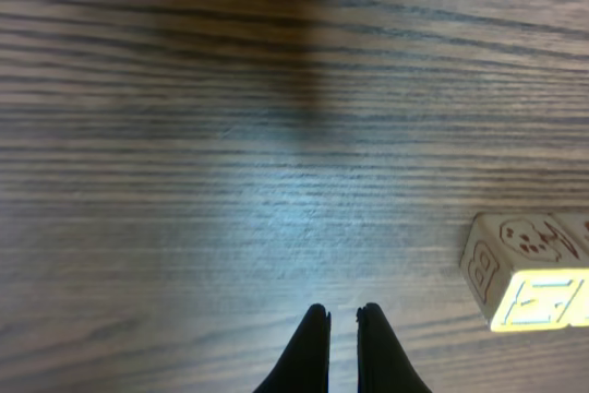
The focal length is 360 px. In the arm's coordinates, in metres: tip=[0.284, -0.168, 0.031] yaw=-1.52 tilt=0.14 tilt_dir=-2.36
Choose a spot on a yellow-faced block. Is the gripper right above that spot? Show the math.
Yellow-faced block: pixel (530, 273)
Where the gripper would land: (326, 228)
Offset right in the picture ~ 0.062 m
Offset up in the picture ~ 0.002 m
Picture right, in the arm's axes = (cos(yaw), sin(yaw)) = (cos(-1.52), sin(-1.52)) = (0.051, -0.999)
Picture up, in the arm's axes = (-sin(yaw), cos(yaw)) = (0.999, 0.051)
Move = offset right * picture right + offset up * picture up = 0.062 * (0.051, -0.999) + 0.002 * (0.999, 0.051) = (0.005, -0.062) m
New position = tip + move = (0.284, -0.168) + (0.005, -0.062) = (0.289, -0.230) m
Distance to move = sqrt(0.005**2 + (-0.062)**2) = 0.062 m
Lined up (within 0.02 m)? 0.062 >= 0.02, so no
